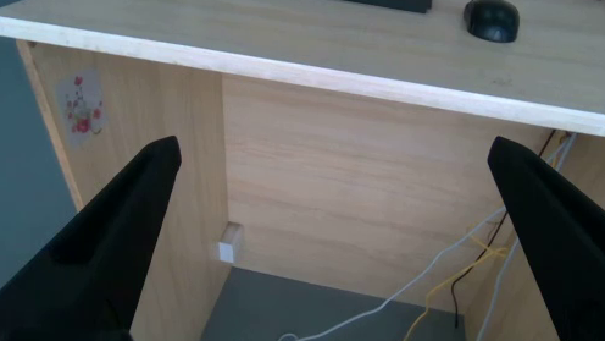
Measured from the camera, the closer of pixel 484,125 and pixel 417,241 is pixel 484,125.
Of pixel 165,128 and pixel 373,22, the more distant from the viewpoint is pixel 165,128.
Along the camera's viewing axis, pixel 532,102 is 31cm out.
